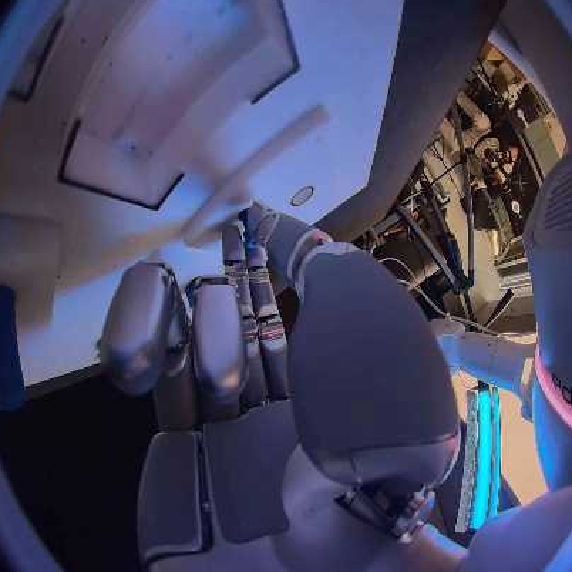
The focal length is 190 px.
### Do you think the spot at pixel (216, 265) or the spot at pixel (342, 100) is closer to the camera? Reply in plain English.
Depth-wise, of the spot at pixel (216, 265) and the spot at pixel (342, 100), the nearer is the spot at pixel (342, 100).

### I want to know how far the spot at pixel (242, 145) is from the spot at pixel (359, 86). Use inches. Reply in plain English.
The distance separating the spot at pixel (242, 145) and the spot at pixel (359, 86) is roughly 2.9 inches.

### How far does the spot at pixel (343, 235) lie from the point of view of this shot (inches)? Reply in plain English.
From the viewpoint of this photo, the spot at pixel (343, 235) is 17.1 inches away.

